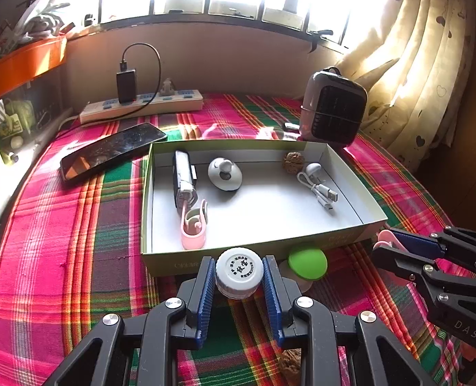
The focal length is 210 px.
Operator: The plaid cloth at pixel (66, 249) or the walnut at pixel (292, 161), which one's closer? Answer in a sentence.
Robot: The plaid cloth is closer to the camera.
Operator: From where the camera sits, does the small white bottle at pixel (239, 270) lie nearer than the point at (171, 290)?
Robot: Yes.
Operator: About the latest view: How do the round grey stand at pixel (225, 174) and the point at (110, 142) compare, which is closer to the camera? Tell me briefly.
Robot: Going with the round grey stand at pixel (225, 174).
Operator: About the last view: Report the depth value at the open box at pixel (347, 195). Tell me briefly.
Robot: 9.8 inches or so.
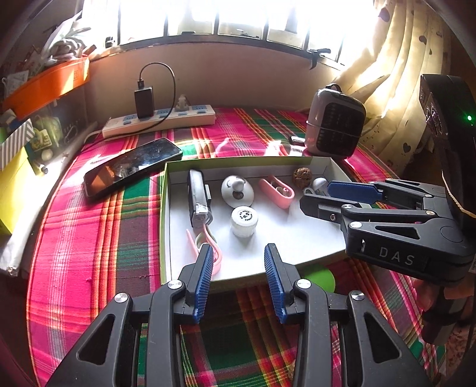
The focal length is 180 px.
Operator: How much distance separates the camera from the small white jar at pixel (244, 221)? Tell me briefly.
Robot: Close to 6.9 inches.
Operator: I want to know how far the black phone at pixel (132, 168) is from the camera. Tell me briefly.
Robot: Somewhere near 8.9 inches.
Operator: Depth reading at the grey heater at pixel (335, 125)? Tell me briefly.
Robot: Approximately 10.7 inches.
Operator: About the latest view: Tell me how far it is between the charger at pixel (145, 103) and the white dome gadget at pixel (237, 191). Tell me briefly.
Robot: Roughly 11.5 inches in a straight line.
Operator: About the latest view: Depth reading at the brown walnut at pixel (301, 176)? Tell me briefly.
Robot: Looks like 9.0 inches.
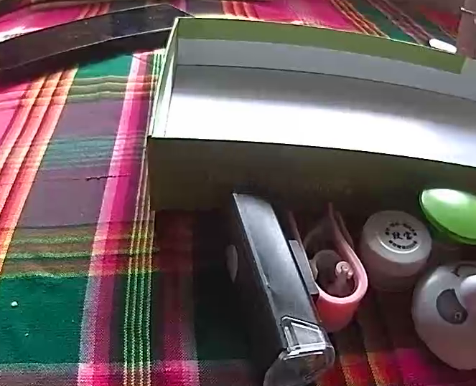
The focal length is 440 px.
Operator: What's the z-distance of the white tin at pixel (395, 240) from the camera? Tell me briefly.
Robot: Estimated at 6.0 inches.
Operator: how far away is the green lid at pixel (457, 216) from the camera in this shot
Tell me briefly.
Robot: Looks like 5.9 inches.
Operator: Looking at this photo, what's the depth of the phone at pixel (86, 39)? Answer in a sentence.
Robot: I'd say 11.6 inches.
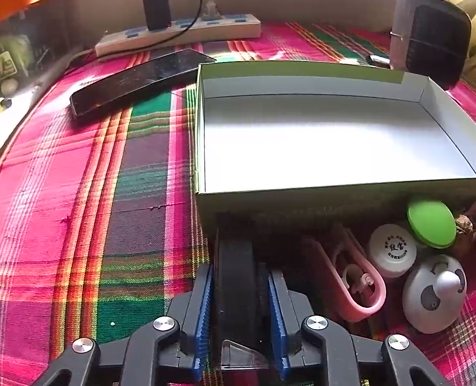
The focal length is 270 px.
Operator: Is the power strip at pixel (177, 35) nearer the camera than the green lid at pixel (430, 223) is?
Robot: No.
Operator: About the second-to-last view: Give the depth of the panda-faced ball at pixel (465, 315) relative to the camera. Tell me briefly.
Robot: About 5.2 inches.
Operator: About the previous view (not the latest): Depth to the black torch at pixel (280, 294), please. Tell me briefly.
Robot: Looks like 4.8 inches.
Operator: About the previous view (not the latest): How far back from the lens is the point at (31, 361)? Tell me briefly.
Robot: Maybe 4.9 inches.
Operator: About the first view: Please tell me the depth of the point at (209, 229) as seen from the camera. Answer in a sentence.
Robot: That's 7.5 inches.
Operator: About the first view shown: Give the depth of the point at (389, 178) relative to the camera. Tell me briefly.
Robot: Maybe 13.1 inches.
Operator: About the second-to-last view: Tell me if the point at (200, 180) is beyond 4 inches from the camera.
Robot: Yes.
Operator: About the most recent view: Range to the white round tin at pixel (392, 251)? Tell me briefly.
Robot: Approximately 4.4 inches.
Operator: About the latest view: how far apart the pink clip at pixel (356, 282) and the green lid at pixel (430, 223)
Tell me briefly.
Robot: About 2.0 inches apart.
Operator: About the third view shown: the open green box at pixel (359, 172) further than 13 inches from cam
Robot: No.
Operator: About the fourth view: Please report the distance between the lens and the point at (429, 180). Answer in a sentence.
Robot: It's about 4.6 inches away.
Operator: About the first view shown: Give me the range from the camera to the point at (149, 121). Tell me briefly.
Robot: Somewhere near 13.6 inches.
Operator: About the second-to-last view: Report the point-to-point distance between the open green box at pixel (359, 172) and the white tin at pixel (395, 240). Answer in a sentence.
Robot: The distance is about 1.2 inches.
